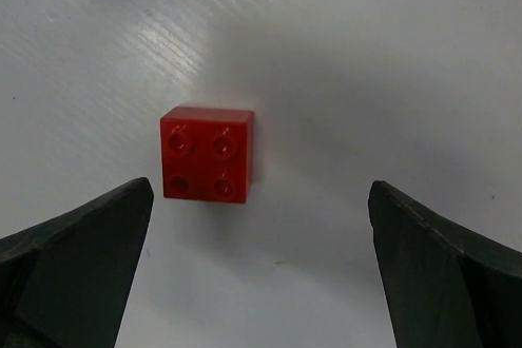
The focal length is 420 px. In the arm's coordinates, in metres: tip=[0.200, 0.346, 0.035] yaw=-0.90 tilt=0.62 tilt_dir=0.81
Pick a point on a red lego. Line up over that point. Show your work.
Red lego: pixel (207, 141)
Going straight down, the gripper lands at: (265, 172)
Offset right in the picture ≈ -0.018 m
Offset up in the picture ≈ 0.017 m
Picture right, in the arm's axes = (cos(yaw), sin(yaw)) = (cos(-0.90), sin(-0.90)) = (0.622, -0.783)
Picture up, in the arm's axes = (-sin(yaw), cos(yaw)) = (0.783, 0.622)
Move = offset right * picture right + offset up * picture up = -0.018 * (0.622, -0.783) + 0.017 * (0.783, 0.622) = (0.002, 0.025) m
Target = tip + move = (0.200, 0.346) + (0.002, 0.025) = (0.202, 0.371) m
Length of the move = sqrt(0.002^2 + 0.025^2) = 0.025 m
Lined up before the move (within 0.02 m)? 0.025 >= 0.02, so no
